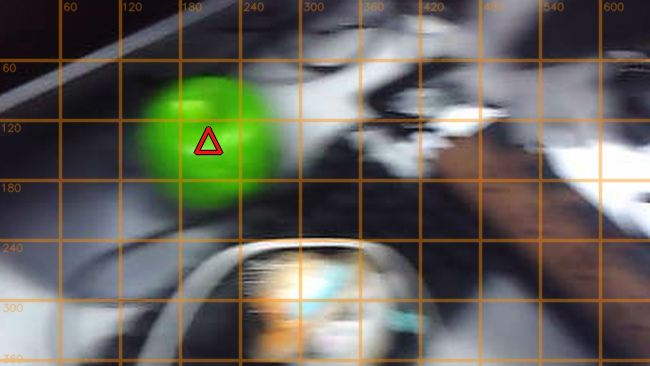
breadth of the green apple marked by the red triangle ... 8.3 centimetres
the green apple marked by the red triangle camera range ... 43.3 centimetres
